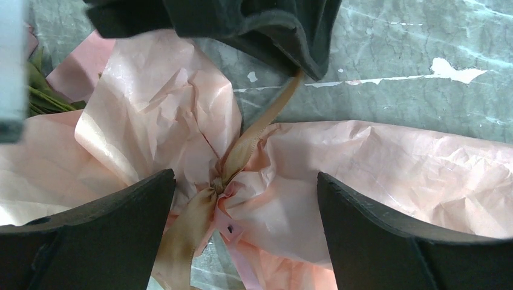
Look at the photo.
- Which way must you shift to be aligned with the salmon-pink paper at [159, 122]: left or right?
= left
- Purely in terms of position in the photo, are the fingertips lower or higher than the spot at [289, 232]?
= Higher.
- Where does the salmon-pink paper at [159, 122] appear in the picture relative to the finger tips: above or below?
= Above.
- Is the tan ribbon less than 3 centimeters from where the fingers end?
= No.
